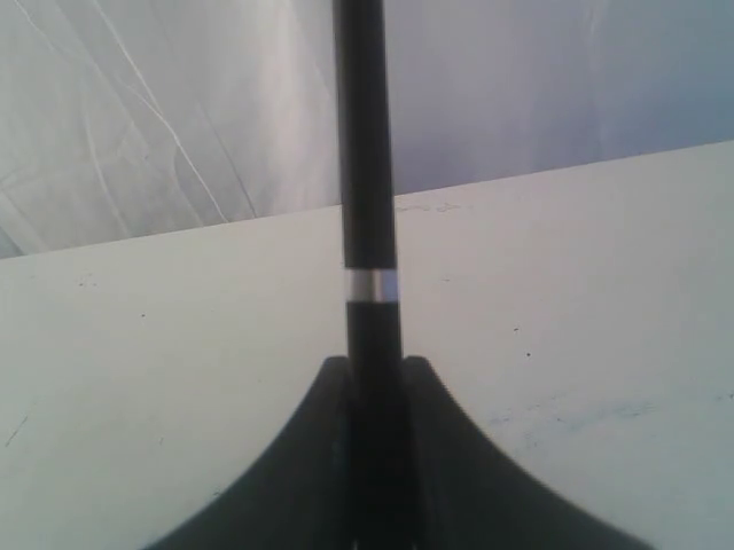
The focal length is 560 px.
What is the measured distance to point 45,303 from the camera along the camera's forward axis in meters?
0.621

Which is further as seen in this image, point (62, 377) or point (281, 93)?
point (281, 93)

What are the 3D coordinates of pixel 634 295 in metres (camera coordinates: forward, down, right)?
(0.368, 0.029, 0.174)

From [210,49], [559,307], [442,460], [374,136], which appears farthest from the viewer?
[210,49]

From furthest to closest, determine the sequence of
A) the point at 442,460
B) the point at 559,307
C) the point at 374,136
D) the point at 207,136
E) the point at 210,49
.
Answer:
the point at 207,136 > the point at 210,49 > the point at 559,307 > the point at 374,136 > the point at 442,460

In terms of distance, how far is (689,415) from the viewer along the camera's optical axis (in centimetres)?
29.4

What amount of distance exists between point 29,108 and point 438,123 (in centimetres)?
51.2

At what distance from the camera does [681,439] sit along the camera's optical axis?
0.286 metres

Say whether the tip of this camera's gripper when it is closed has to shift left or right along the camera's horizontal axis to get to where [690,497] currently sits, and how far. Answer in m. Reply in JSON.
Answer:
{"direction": "right", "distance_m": 0.149}

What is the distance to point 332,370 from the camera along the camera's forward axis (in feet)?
0.384

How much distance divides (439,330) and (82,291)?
418 mm

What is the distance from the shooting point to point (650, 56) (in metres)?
0.505

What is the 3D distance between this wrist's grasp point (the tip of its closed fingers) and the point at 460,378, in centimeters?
25.1

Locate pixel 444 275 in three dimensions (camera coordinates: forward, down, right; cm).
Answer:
(44.3, 1.9, 6.2)

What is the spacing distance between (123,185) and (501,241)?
0.536 meters

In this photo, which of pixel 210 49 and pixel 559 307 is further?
pixel 210 49

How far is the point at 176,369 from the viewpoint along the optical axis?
1.508 ft

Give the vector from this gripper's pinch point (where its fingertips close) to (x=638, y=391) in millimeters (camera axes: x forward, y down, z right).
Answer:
(194, 44, 148)

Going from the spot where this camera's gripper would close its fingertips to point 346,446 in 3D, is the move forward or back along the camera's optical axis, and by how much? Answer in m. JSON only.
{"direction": "back", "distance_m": 0.021}

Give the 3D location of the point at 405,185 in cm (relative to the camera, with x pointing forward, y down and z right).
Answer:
(64.7, -7.5, 4.5)

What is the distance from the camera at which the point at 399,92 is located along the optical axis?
1.894 ft

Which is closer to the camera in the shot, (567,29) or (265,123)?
(567,29)

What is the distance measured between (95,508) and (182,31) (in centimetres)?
46.2

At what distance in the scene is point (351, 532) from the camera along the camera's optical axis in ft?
0.328

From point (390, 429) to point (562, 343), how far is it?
28.3 cm

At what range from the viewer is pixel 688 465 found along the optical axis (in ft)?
0.901

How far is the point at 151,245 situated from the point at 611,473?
1.740 ft
